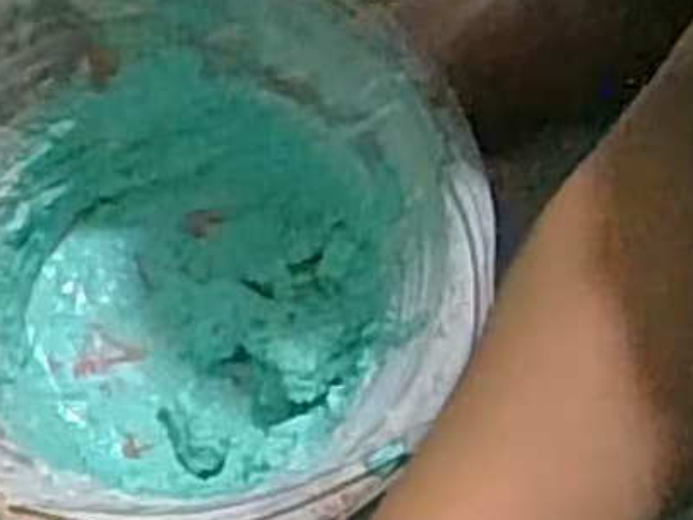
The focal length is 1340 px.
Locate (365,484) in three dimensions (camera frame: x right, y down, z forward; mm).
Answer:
(7, 81, 477)

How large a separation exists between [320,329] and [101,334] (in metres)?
0.118

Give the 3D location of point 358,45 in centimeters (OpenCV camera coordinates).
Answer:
(0.5, -8.5, 53.6)

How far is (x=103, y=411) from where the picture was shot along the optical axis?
0.644 metres

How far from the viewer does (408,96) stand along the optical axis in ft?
1.703

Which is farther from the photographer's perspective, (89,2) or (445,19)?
(445,19)

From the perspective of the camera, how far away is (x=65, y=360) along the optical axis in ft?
2.147

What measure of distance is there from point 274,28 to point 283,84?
3.2cm

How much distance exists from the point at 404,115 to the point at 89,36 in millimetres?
143

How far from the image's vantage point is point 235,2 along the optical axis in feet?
1.817

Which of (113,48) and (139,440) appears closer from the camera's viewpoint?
(113,48)

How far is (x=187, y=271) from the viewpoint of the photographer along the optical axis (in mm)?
661

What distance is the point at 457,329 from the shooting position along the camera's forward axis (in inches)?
19.36

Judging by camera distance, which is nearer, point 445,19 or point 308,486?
point 308,486

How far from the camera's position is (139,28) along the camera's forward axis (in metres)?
0.573

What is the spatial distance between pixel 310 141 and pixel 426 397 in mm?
165

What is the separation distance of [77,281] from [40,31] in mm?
152

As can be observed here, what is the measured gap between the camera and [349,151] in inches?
22.96

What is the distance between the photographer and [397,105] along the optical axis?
53.2 cm

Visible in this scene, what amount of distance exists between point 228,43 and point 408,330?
0.149 metres

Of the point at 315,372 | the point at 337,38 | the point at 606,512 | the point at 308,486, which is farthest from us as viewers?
the point at 315,372

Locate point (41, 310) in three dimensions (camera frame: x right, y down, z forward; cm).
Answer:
(-15.1, 2.5, 66.1)

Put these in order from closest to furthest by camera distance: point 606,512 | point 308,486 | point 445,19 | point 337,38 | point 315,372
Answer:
point 606,512 → point 308,486 → point 337,38 → point 315,372 → point 445,19
